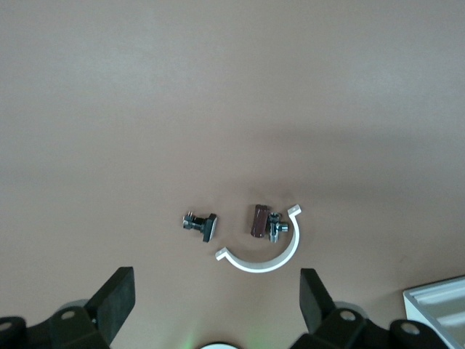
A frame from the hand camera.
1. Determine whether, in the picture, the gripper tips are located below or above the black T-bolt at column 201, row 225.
The gripper tips appear below the black T-bolt at column 201, row 225 in the picture.
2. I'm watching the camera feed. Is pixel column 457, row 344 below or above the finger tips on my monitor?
Pixel column 457, row 344 appears below the finger tips in the image.
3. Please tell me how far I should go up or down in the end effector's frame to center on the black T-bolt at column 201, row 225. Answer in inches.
Move 2.7 inches down.
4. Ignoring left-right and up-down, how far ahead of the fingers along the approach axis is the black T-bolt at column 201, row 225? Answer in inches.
15.4 inches or so.
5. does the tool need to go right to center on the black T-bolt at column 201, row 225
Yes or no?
No.
